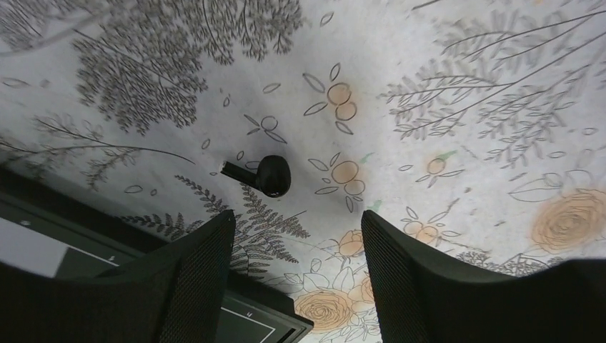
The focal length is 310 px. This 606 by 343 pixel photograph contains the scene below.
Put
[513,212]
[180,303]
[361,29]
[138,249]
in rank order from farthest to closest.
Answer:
[513,212] > [138,249] > [361,29] > [180,303]

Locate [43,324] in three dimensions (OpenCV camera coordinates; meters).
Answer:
(-0.035, 0.020, 0.041)

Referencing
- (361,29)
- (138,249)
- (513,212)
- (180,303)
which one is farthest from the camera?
(513,212)

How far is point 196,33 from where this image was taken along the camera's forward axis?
11.3 centimetres

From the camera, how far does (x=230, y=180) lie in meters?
0.14

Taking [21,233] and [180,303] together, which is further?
[21,233]

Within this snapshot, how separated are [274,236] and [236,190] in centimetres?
3.3

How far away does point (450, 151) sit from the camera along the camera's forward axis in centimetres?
14.1

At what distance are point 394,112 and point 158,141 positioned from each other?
10.2 cm

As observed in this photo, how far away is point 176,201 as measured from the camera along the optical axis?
0.15m

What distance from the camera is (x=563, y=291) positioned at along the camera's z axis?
0.128 ft

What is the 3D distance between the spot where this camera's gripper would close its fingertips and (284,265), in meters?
0.04

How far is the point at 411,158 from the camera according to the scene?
0.14 m

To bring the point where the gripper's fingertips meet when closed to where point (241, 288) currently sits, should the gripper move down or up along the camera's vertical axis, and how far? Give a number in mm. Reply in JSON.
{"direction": "down", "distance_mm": 41}

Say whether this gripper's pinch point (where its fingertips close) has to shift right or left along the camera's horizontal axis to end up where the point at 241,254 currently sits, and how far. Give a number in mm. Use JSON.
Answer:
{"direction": "left", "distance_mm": 32}

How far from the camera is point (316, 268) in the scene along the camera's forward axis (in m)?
0.17

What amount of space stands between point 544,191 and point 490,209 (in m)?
0.03

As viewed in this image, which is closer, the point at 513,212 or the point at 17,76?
the point at 17,76

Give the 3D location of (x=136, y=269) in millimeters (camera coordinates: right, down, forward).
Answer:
(-42, 24, 76)

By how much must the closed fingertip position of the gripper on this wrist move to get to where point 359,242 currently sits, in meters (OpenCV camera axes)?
(0.032, 0.018, 0.016)

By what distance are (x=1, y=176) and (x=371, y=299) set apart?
0.635 ft

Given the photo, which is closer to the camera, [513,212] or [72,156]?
[72,156]

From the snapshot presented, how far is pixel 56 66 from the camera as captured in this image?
11.7 centimetres

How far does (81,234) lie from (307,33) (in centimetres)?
12.6

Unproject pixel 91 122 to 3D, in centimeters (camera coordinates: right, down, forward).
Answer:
(-9.0, -2.2, 12.8)

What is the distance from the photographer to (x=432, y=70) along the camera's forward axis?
4.83 inches

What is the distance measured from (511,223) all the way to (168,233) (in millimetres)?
180
